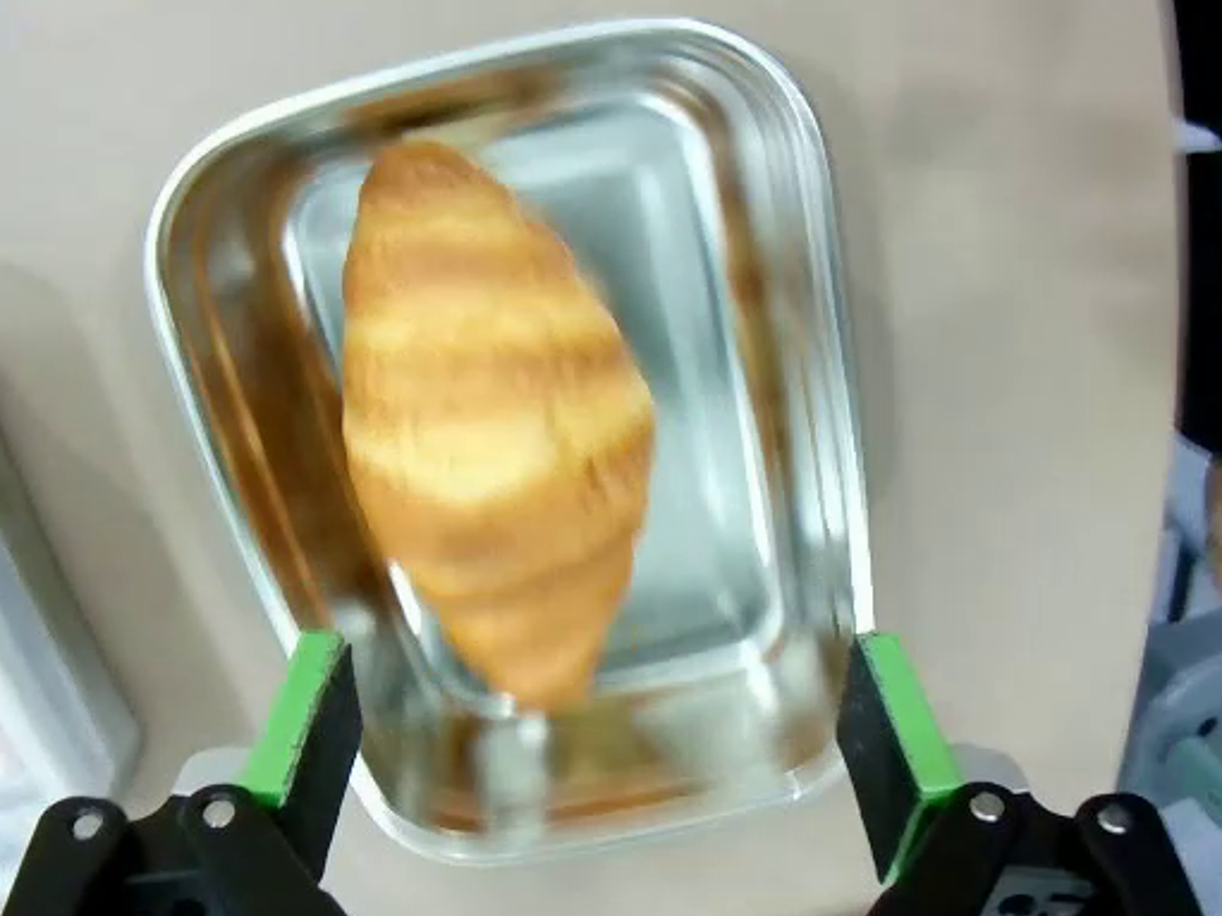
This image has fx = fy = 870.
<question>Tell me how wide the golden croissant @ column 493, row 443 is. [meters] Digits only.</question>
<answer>0.067</answer>
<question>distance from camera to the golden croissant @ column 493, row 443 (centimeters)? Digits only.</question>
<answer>16.8</answer>
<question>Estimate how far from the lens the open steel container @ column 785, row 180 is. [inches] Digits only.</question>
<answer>6.2</answer>
